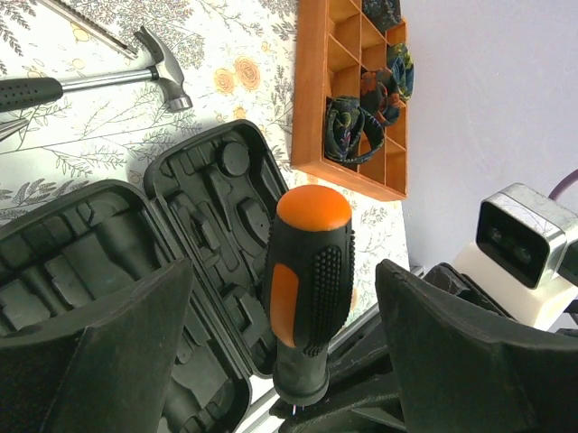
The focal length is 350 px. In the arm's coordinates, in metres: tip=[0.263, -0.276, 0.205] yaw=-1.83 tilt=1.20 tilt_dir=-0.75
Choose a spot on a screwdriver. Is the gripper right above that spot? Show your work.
Screwdriver: at (308, 280)
Going straight down, the gripper lands at: (103, 259)
Offset right in the image ~ -0.027 m (measured parallel to the ground, though from here the point appears right of the landing spot)
Offset up in the image ~ -0.003 m
Image right, in the arm's axes = (cos(yaw), sin(yaw)) = (cos(-1.83), sin(-1.83)) = (-0.256, -0.967)
Image up, in the arm's axes = (-sin(yaw), cos(yaw)) = (0.967, -0.256)
Move = offset right * image right + offset up * image up = -0.027 * (-0.256, -0.967) + (-0.003) * (0.967, -0.256) = (0.004, 0.027) m
New position = tip + move = (0.263, -0.276) + (0.004, 0.027) = (0.267, -0.249) m
Length of the move = sqrt(0.004**2 + 0.027**2) = 0.027 m
Lined up (within 0.02 m)? 0.027 >= 0.02, so no
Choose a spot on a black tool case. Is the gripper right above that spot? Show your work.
Black tool case: at (85, 245)
Going straight down, the gripper lands at: (103, 259)
Offset right in the image ~ -0.014 m
Offset up in the image ~ 0.010 m
Image right, in the arm's axes = (cos(yaw), sin(yaw)) = (cos(-1.83), sin(-1.83)) = (-0.256, -0.967)
Image up, in the arm's axes = (-sin(yaw), cos(yaw)) = (0.967, -0.256)
Move = offset right * image right + offset up * image up = -0.014 * (-0.256, -0.967) + 0.010 * (0.967, -0.256) = (0.013, 0.011) m
New position = tip + move = (0.263, -0.276) + (0.013, 0.011) = (0.276, -0.265) m
Length of the move = sqrt(0.013**2 + 0.011**2) = 0.017 m
Lined up (within 0.02 m)? 0.017 < 0.02, so yes
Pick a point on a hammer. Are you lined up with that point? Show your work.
Hammer: at (21, 94)
Going straight down, the gripper lands at: (103, 259)
Offset right in the image ~ -0.057 m
Offset up in the image ~ 0.110 m
Image right, in the arm's axes = (cos(yaw), sin(yaw)) = (cos(-1.83), sin(-1.83)) = (-0.256, -0.967)
Image up, in the arm's axes = (-sin(yaw), cos(yaw)) = (0.967, -0.256)
Move = offset right * image right + offset up * image up = -0.057 * (-0.256, -0.967) + 0.110 * (0.967, -0.256) = (0.121, 0.027) m
New position = tip + move = (0.263, -0.276) + (0.121, 0.027) = (0.384, -0.249) m
Length of the move = sqrt(0.121**2 + 0.027**2) = 0.124 m
Lined up (within 0.02 m)? 0.124 >= 0.02, so no
